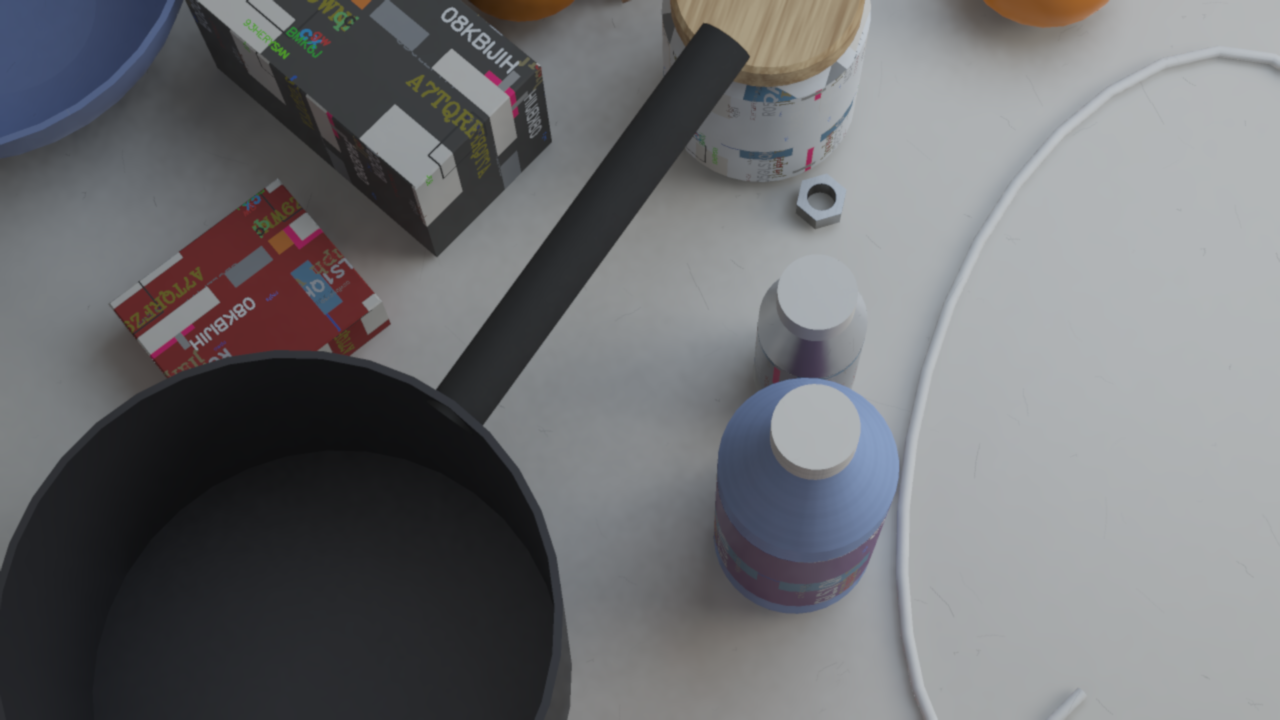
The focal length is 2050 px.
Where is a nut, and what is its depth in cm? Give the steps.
Position in the image: (820, 187)
Opposite edges: (814, 228), (826, 174)
Size in the image = √((826 − 814)² + (228 − 174)²) = 55 px
Actual size ≈ 2.4 cm
Depth = focal length × actual size / size in the image = 2050 × 2.4 / 55 = 89.5 cm
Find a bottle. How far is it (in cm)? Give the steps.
Position in the image: (810, 324)
Opposite edges: (758, 320), (866, 330)
Size in the image = √((866 − 758)² + (330 − 320)²) = 108 px
Actual size ≈ 4.1 cm
Depth = focal length × actual size / size in the image = 2050 × 4.1 / 108 = 77.8 cm
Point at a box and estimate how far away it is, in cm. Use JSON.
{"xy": [252, 291], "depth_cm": 84.4}
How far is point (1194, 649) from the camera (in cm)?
81.8
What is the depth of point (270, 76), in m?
0.842
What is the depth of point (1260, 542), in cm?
83.1
